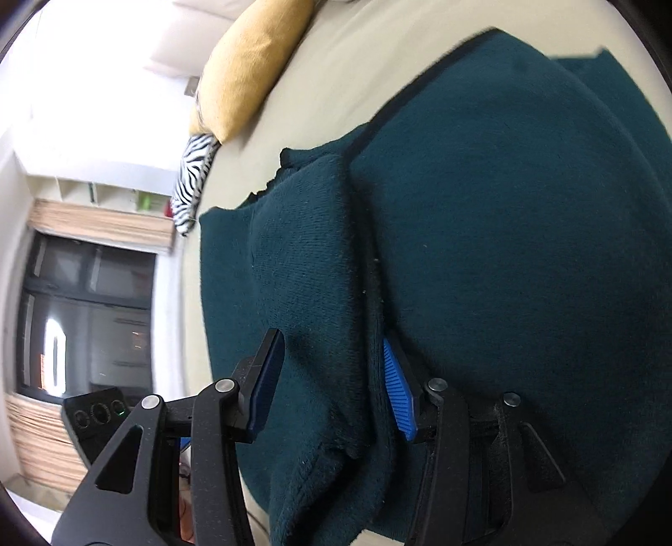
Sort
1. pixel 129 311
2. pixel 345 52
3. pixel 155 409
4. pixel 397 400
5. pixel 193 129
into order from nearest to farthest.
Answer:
pixel 155 409 → pixel 397 400 → pixel 345 52 → pixel 193 129 → pixel 129 311

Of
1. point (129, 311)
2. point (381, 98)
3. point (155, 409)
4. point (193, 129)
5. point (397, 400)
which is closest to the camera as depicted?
point (155, 409)

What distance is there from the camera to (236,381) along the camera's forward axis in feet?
0.257

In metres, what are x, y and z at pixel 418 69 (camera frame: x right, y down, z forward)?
(0.065, -0.147, 0.140)

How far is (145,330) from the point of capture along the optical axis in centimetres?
187.1

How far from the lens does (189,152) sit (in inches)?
25.04

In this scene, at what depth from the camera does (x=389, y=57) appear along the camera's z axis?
16.4cm

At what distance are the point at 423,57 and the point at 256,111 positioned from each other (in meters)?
0.351

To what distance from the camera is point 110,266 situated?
1780 mm

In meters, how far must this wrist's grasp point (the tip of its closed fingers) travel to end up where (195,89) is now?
1.959

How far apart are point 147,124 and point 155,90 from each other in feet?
1.012

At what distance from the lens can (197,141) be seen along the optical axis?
611mm

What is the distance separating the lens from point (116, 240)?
1711mm

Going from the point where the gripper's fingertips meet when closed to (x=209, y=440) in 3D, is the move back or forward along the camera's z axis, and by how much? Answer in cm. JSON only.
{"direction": "back", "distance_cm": 7.8}

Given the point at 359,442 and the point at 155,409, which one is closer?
the point at 155,409

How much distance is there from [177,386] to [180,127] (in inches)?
81.11

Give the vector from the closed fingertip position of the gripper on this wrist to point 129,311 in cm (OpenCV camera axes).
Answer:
(-180.1, 32.9, 168.6)

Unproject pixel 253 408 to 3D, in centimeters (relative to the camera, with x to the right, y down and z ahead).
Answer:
(-2.4, 4.3, 7.1)

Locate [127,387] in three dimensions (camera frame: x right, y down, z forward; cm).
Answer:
(-177.7, 101.8, 160.0)

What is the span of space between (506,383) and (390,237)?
0.082m

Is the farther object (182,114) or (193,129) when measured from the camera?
(182,114)

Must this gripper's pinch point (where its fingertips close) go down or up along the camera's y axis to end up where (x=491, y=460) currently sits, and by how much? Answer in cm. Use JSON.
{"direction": "down", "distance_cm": 2.0}

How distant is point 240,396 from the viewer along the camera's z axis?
0.075 meters

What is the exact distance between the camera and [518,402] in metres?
0.060

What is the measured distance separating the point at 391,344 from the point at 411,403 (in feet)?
0.107

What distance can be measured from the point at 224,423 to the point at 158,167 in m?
2.035

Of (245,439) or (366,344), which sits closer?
(245,439)
